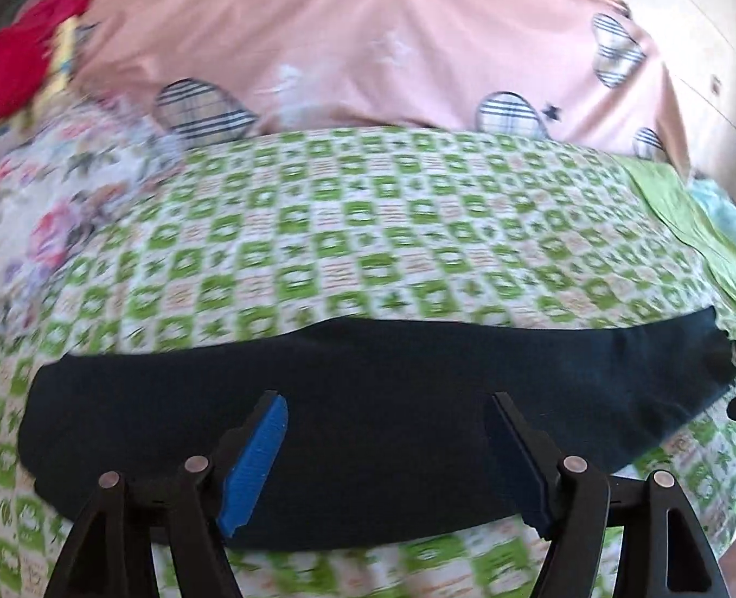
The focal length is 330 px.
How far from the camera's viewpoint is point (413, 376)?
0.229 m

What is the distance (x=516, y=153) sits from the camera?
0.510 meters

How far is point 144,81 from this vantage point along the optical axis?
1.216 ft

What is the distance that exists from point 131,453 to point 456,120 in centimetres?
64.4

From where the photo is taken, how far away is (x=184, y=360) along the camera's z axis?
224 mm

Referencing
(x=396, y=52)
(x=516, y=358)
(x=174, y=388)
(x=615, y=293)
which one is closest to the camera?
(x=174, y=388)

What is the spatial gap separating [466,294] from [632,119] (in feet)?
2.487

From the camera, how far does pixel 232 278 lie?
31.2 centimetres

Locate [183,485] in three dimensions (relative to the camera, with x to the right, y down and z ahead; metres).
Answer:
(-0.045, 0.044, 0.062)

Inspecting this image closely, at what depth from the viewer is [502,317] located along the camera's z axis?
11.41 inches

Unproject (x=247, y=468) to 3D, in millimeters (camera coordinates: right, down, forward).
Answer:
(-33, 46, 79)

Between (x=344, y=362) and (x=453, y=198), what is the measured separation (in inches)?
11.91

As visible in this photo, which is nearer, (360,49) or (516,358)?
(516,358)

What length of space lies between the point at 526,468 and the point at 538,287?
1.007 ft

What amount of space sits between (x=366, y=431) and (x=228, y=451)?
5.33 inches

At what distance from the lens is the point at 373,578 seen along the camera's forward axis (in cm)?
13.8

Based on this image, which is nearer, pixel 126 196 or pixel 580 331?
pixel 580 331

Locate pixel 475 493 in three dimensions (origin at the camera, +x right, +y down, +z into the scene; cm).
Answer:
(6.6, 12.1, 17.5)

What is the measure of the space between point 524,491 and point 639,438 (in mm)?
225

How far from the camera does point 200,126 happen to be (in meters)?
0.449

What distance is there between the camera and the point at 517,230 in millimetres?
414

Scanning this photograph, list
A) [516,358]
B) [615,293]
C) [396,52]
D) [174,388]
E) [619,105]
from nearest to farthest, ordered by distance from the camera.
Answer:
1. [174,388]
2. [516,358]
3. [615,293]
4. [396,52]
5. [619,105]
